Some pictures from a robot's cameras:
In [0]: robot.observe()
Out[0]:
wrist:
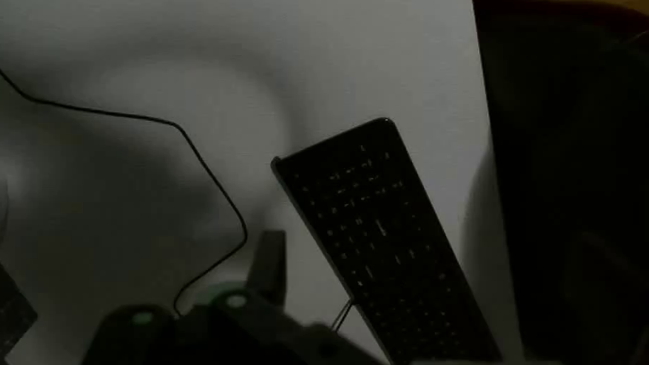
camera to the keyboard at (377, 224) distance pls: 59.8 cm.
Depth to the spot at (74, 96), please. 57.2 cm.
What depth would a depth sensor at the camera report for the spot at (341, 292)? 67.7 cm.
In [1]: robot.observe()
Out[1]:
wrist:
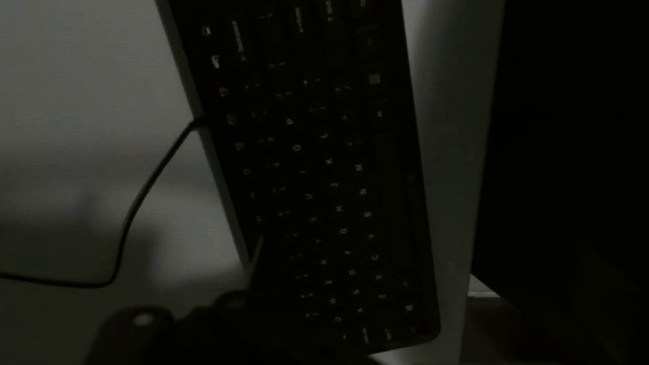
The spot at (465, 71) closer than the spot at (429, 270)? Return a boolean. True
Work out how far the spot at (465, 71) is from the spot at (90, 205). 29.1 cm.
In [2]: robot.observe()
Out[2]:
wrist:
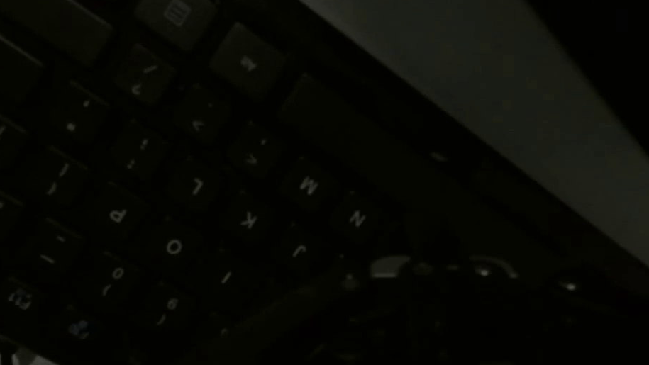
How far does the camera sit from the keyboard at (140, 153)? 15.3 cm.
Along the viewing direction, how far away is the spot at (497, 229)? 17.6 cm.
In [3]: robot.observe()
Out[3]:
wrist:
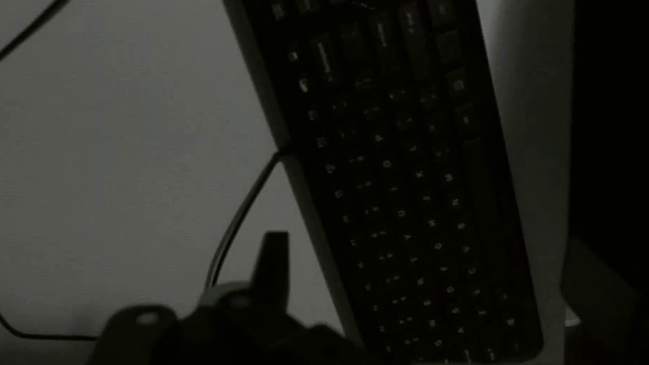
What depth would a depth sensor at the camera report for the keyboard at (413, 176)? 35.6 cm.
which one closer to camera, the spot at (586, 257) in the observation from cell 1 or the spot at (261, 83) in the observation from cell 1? The spot at (586, 257) in the observation from cell 1.
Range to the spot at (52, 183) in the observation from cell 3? 37.0 cm.
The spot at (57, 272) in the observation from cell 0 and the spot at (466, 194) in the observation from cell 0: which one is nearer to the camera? The spot at (466, 194) in the observation from cell 0.
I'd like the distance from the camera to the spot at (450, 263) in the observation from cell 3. 38.1 cm.
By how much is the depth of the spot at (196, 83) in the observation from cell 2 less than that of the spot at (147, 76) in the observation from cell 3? 19.4 cm.
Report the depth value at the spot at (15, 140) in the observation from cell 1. 37.4 cm.
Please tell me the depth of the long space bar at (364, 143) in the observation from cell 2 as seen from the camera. 16.3 cm.
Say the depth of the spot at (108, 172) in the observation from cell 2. 15.3 cm.
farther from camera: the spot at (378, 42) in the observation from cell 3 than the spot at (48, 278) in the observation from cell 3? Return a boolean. False
